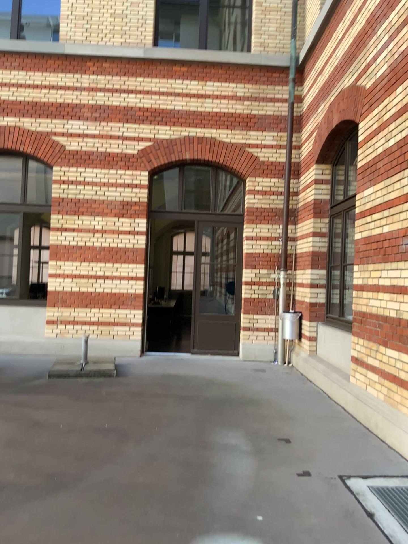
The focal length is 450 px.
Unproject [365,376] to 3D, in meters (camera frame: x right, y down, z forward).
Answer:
(1.61, 1.06, 4.53)

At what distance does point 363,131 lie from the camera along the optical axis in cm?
466

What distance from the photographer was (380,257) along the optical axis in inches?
170

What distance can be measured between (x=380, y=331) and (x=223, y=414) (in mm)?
1732

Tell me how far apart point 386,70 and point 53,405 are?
15.2 ft

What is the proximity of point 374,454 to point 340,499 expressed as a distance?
0.85m

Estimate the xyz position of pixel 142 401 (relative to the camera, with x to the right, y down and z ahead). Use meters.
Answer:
(-0.68, 1.42, 4.88)

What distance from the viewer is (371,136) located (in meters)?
4.52

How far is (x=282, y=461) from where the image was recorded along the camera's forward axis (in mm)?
3414

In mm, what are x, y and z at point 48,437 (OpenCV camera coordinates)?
(-1299, 1393, 3756)

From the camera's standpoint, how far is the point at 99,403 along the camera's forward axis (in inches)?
187

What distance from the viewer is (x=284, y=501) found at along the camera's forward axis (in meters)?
2.80

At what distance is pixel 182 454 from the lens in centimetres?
350

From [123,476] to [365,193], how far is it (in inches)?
137

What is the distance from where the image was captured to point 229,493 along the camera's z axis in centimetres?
291

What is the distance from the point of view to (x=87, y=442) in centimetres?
370

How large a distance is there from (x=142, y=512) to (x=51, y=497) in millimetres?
597
